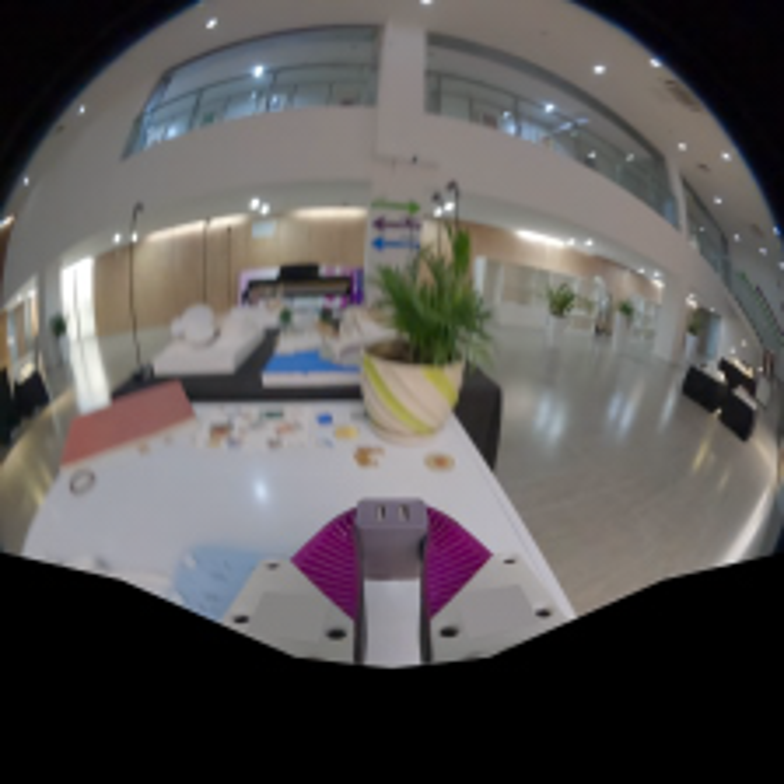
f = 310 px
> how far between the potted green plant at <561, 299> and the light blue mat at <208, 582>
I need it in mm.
Straight line: 5233 mm.
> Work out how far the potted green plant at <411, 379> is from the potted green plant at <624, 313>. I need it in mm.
Roughly 6460 mm in a straight line.
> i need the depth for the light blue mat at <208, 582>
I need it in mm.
Somewhere near 209 mm.
